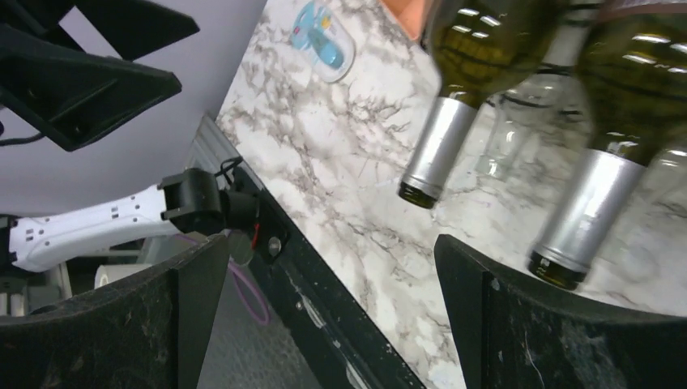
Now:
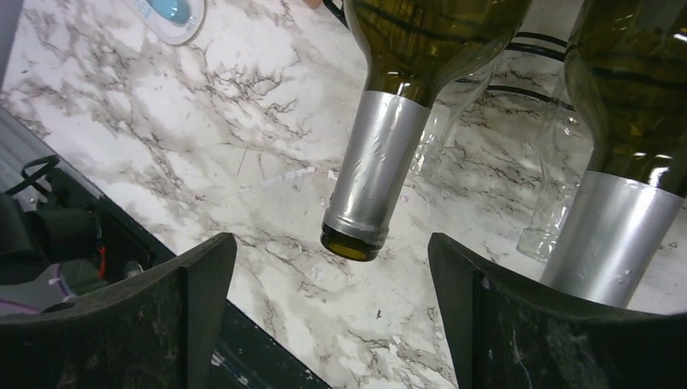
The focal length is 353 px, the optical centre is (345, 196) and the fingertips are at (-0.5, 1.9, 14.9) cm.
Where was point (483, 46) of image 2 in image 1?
[516, 69]
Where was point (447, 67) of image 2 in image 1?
[491, 82]
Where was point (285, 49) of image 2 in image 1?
[406, 84]
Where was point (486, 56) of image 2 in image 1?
[518, 76]
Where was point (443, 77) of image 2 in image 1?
[489, 89]
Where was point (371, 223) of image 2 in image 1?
[428, 182]
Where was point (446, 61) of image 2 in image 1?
[491, 78]
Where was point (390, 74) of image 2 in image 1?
[452, 86]
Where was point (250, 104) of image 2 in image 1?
[376, 125]
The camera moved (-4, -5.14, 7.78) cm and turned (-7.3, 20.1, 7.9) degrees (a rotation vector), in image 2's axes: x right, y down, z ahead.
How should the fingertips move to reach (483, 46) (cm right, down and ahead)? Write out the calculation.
Match in image 1: (516, 69)
Lens distortion: small
With the camera's turn undone = (516, 69) rotated by (7.3, -20.1, -7.9) degrees = (365, 16)
Parallax in x = 365 - 483 = -118 px
Pixels from centre = 365 - 345 = 20 px
Depth = (focal length × move right - pixels from centre × move ahead) / parallax = (353 × (-4) - 20 × 7.78) / (-118) = (-1412 - 155.6) / (-118) = -1567.6 / (-118) = 13.3 cm
Right of the camera = (x - centre x) × depth / focal length = (483 - 345) × 13.3 / 353 = 5.2 cm
Down from the camera = (y - centre y) × depth / focal length = (46 - 196) × 13.3 / 353 = -5.7 cm
From the fingertips = (right, down, depth) - fingertips = (5.2, -5.7, 13.3) - (-0.5, 1.9, 14.9) = (5.7, -7.6, -1.6) cm
Between the fingers? no
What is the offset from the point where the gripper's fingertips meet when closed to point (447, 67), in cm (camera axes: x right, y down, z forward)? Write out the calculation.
Match in image 1: (491, 82)
Lens distortion: small
With the camera's turn undone = (491, 82) rotated by (7.3, -20.1, -7.9) degrees = (344, 29)
Parallax in x = 344 - 447 = -103 px
Pixels from centre = 344 - 345 = -1 px
Depth = (focal length × move right - pixels from centre × move ahead) / parallax = (353 × (-4) - (-1) × 7.78) / (-103) = (-1412 - (-7.78)) / (-103) = -1404.22 / (-103) = 13.6 cm
Right of the camera = (x - centre x) × depth / focal length = (447 - 345) × 13.6 / 353 = 3.9 cm
Down from the camera = (y - centre y) × depth / focal length = (67 - 196) × 13.6 / 353 = -5.0 cm
From the fingertips = (right, down, depth) - fingertips = (3.9, -5.0, 13.6) - (-0.5, 1.9, 14.9) = (4.4, -6.9, -1.3) cm
Between the fingers? no
